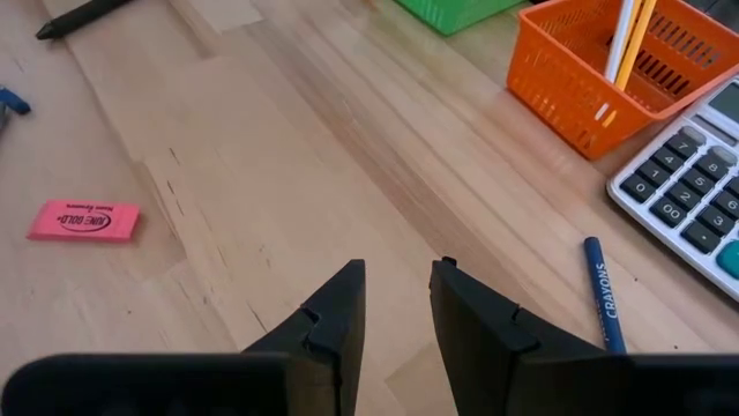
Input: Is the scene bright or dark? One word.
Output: Bright
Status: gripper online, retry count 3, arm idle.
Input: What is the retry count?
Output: 3 retries
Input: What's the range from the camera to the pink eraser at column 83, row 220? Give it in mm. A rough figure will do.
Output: 187 mm
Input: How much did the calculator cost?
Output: Can't tell from the photo
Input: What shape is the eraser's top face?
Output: A slanted four-sided shape
